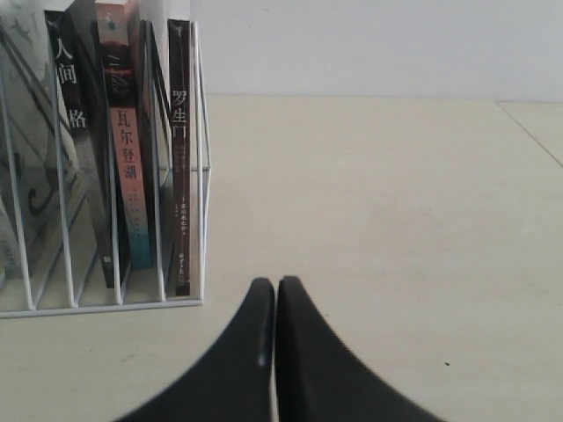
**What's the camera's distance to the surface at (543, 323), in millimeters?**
339 millimeters

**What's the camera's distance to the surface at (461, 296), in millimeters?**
358 millimeters

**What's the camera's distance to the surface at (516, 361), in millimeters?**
311 millimeters

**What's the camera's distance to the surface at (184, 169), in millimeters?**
285 millimeters

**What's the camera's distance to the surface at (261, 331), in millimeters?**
87 millimeters

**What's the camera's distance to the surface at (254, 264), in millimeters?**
378 millimeters

